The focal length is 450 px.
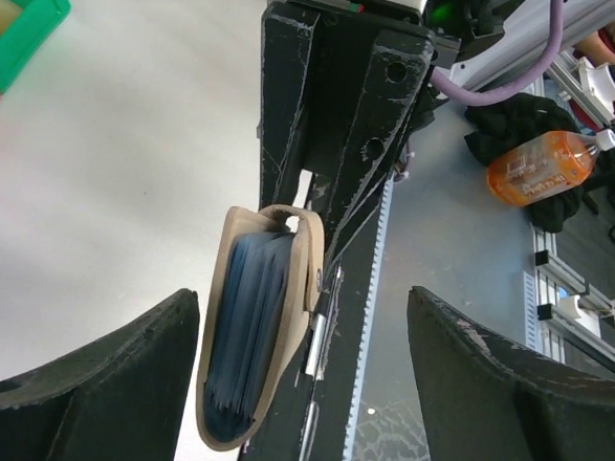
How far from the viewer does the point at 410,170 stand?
713mm

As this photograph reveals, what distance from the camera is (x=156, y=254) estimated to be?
42.6 centimetres

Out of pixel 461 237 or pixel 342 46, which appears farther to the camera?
pixel 461 237

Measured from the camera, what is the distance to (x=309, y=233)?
14.4 centimetres

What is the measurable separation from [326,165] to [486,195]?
2.284 feet

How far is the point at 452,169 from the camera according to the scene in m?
0.791

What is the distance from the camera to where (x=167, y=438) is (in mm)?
113

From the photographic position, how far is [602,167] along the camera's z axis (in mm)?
3938

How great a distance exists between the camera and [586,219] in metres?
3.447

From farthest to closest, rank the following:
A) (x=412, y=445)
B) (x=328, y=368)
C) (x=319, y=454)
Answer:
(x=412, y=445) → (x=328, y=368) → (x=319, y=454)

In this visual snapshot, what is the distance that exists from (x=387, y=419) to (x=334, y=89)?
0.438m

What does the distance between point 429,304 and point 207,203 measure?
0.385 metres

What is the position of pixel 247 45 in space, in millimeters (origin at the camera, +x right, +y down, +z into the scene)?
(-77, -240, 589)

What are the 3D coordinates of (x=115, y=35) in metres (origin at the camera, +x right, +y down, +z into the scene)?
(-0.202, -0.205, 0.476)

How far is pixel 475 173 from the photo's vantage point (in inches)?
32.83

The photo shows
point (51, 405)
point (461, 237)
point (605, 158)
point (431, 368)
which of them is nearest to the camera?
point (51, 405)

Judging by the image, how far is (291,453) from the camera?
1.438 feet

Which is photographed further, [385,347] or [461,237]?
[461,237]

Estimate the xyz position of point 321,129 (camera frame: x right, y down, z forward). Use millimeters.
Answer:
(6, -47, 214)

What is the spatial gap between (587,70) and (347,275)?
49.29 inches

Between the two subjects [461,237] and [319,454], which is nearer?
[319,454]

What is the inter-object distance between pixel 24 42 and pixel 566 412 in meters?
0.461

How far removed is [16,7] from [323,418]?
497 millimetres
